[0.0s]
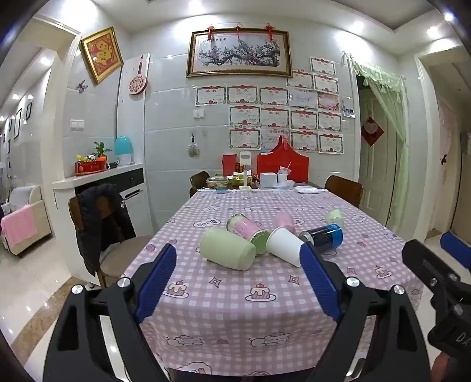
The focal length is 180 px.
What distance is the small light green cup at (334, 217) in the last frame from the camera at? 53.0 cm
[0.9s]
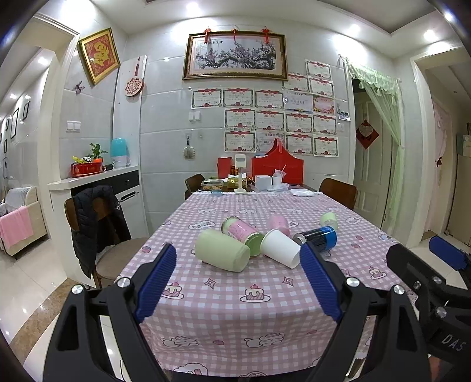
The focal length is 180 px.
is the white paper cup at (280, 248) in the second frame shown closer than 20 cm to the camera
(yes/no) no
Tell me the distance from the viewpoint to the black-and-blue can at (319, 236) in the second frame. 40.6 cm
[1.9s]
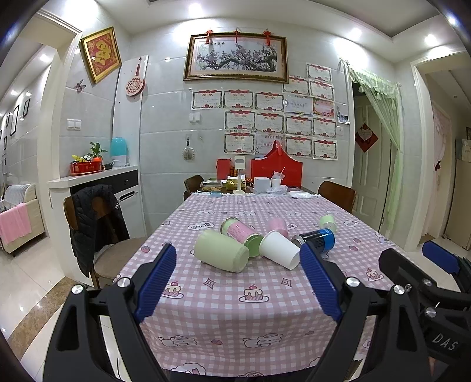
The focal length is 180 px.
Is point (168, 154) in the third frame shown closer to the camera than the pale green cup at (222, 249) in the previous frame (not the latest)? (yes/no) no
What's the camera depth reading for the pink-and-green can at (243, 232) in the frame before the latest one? 43.4 cm
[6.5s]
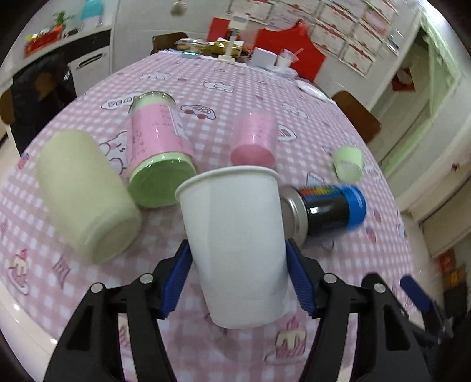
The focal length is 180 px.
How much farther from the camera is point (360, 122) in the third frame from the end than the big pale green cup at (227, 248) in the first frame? 167.4 cm
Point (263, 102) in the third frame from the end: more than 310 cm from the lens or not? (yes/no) no
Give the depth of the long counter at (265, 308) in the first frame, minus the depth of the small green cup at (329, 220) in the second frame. -28.1 cm
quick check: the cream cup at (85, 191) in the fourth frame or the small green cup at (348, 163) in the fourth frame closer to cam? the cream cup
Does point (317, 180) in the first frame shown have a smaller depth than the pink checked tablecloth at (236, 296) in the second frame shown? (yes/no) no
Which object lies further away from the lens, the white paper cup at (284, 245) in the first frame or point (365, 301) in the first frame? the white paper cup at (284, 245) in the first frame
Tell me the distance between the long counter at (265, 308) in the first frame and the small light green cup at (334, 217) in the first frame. 40.1 cm
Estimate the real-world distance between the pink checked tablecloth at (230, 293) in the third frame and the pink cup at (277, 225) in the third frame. 26.3 cm
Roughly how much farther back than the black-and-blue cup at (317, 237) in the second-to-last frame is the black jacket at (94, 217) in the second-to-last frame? 39.8 cm
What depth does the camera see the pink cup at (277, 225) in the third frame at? 51.4 cm
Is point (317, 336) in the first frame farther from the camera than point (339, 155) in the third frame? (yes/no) no
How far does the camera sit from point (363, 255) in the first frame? 38.0 cm
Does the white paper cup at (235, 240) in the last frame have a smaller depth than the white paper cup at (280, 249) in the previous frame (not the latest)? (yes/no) yes
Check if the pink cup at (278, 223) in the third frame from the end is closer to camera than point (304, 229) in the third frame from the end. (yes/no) yes
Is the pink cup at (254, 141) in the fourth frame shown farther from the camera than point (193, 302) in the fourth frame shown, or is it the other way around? the pink cup at (254, 141) in the fourth frame shown
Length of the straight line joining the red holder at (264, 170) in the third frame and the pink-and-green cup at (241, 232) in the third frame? 103.5 cm
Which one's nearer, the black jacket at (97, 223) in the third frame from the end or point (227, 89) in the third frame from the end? the black jacket at (97, 223) in the third frame from the end
